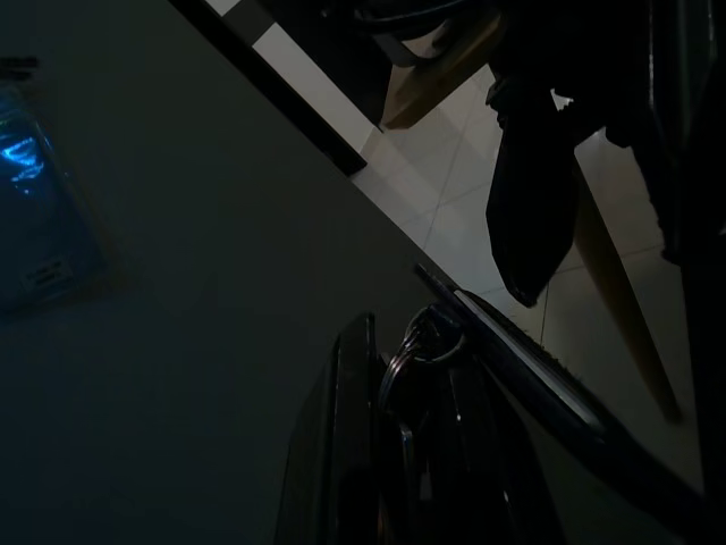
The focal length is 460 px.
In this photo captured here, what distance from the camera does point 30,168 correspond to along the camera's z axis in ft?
0.75

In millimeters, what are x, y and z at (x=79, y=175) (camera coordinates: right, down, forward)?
(-158, -55, 246)

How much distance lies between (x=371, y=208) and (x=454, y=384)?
33.2 centimetres

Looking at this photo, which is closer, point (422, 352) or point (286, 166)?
point (422, 352)

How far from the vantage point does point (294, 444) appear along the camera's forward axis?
0.08 metres

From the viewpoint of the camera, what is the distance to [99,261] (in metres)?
0.24

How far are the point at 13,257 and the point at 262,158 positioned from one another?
0.17 meters

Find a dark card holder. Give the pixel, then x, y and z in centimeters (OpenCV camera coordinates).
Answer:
(339, 455), at (-0.4, 2.7, 6.7)

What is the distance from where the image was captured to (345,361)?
0.283ft

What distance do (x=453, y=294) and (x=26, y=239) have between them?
0.739ft

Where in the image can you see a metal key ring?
(425,342)

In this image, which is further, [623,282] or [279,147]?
[623,282]

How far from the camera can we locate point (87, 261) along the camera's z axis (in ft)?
0.78

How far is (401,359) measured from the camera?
3.39 inches

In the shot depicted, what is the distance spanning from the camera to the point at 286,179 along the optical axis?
346 mm

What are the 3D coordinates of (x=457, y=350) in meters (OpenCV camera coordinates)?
(0.016, 0.014, 0.083)

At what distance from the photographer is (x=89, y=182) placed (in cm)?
24.8

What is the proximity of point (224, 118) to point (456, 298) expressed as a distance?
0.28 m

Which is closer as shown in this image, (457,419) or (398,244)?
(457,419)
